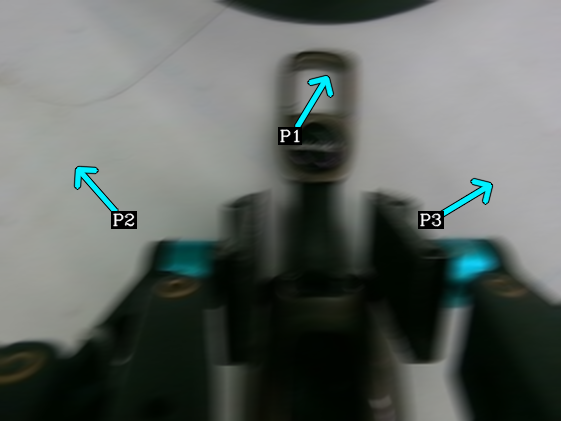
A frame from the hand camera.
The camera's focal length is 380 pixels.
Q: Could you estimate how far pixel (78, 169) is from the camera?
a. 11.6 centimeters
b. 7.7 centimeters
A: a
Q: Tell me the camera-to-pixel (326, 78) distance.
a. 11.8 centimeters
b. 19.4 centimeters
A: a
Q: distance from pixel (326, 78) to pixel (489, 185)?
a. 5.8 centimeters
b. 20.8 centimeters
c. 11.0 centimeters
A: a
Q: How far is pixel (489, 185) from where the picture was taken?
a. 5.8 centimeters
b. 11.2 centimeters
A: b
